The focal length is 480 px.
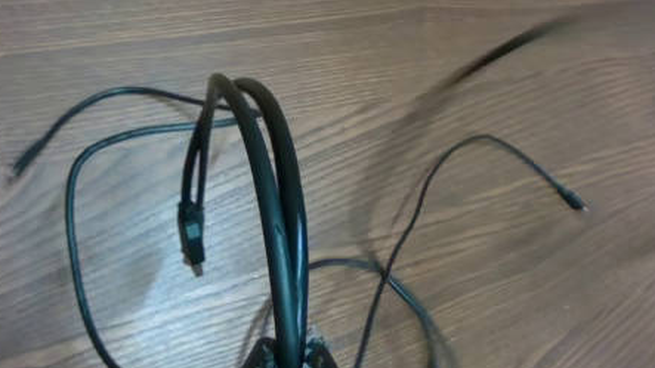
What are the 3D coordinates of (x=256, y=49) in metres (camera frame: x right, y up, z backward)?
(-0.066, 0.123, -0.440)

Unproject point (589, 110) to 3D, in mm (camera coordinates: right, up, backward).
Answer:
(335, 95, -637)

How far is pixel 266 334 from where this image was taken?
14.53 inches

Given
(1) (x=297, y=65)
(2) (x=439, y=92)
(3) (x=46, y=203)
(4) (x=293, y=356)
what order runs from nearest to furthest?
(4) (x=293, y=356), (3) (x=46, y=203), (1) (x=297, y=65), (2) (x=439, y=92)

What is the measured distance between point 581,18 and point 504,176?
31.7 cm

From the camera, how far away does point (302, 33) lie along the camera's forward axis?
1.539 feet

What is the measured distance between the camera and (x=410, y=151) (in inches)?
19.09

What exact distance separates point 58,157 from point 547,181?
0.500m

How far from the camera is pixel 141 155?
1.198ft

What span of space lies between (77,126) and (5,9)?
106 millimetres

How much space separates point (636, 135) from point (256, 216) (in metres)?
0.554

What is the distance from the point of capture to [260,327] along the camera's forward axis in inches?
14.49

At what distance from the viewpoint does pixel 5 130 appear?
0.327m

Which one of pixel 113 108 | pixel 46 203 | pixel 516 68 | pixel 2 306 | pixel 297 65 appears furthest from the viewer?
pixel 516 68

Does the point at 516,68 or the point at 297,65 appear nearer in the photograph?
the point at 297,65

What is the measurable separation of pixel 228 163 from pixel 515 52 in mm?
402

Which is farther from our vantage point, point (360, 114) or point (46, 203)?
point (360, 114)

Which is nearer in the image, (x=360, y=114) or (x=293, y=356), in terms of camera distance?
(x=293, y=356)

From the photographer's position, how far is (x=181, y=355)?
13.25 inches

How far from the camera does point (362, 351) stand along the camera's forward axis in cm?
40.1

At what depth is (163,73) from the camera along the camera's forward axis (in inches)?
15.46

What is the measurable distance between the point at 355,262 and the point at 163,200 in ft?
0.562

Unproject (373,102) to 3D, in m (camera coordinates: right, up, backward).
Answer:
(0.045, 0.081, -0.483)
